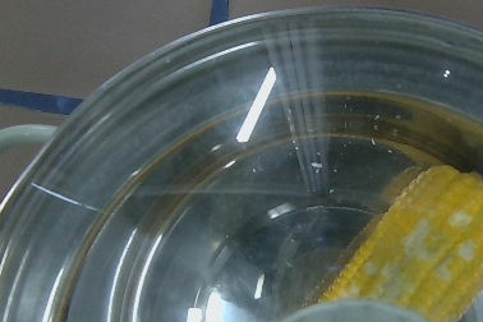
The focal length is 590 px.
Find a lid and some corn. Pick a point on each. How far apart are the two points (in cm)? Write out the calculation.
Lid: pixel (180, 216), depth ≈ 24.7 cm
Corn: pixel (444, 238), depth ≈ 23.1 cm
Gap across the image ≈ 10.6 cm
Depth gap = 24.7 - 23.1 = 1.6 cm
Straight-line distance = sqrt(gap across the image^2 + depth gap^2) = sqrt(10.6^2 + 1.6^2) = 10.7 cm
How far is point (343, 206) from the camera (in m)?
0.265
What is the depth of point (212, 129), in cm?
22.2
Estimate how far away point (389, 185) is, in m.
0.254
